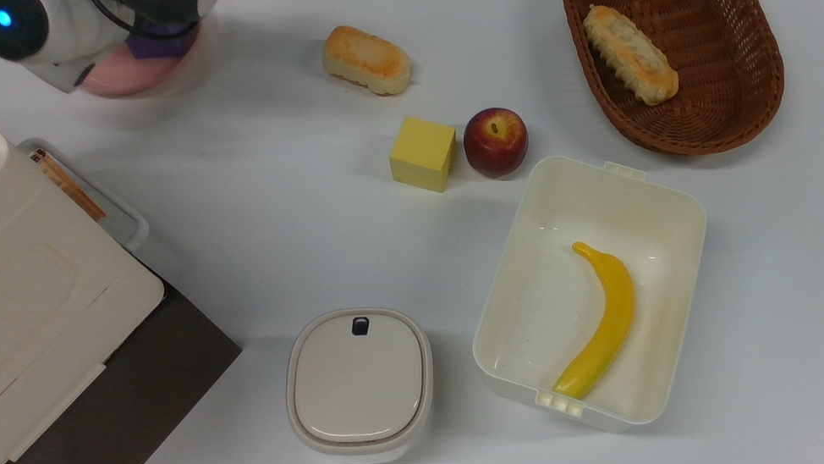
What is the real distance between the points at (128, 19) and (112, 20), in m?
0.038
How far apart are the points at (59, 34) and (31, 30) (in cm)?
2.0
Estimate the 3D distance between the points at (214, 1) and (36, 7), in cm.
14.1
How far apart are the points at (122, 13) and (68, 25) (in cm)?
11.4
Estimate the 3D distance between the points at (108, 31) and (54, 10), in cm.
11.1
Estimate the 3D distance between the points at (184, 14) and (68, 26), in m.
0.093
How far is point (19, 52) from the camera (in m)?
0.626
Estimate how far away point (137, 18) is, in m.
0.811
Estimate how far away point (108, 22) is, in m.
0.725
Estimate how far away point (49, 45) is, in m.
0.628
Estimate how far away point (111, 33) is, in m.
0.736
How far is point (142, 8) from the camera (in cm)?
66.7
